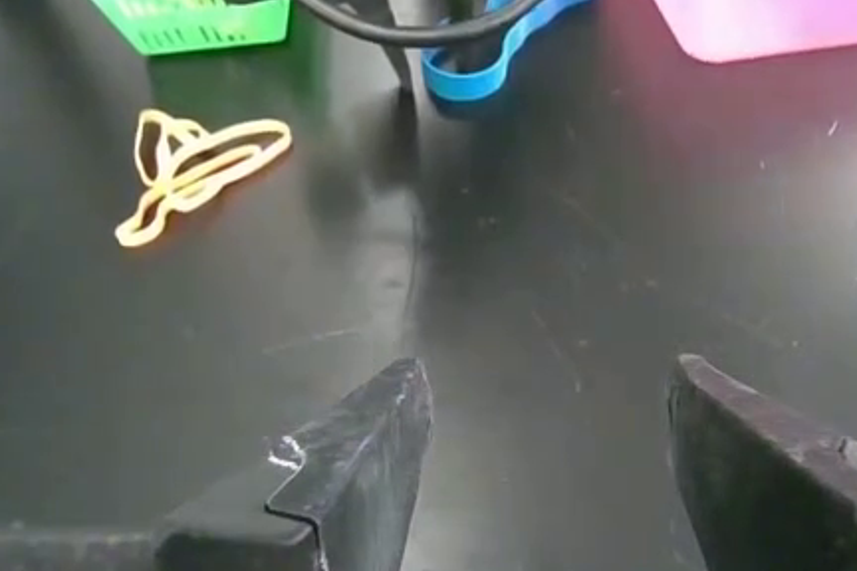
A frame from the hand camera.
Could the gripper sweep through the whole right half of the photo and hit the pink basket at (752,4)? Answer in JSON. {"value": "yes"}
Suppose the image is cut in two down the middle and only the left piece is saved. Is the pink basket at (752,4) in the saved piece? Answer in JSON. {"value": "no"}
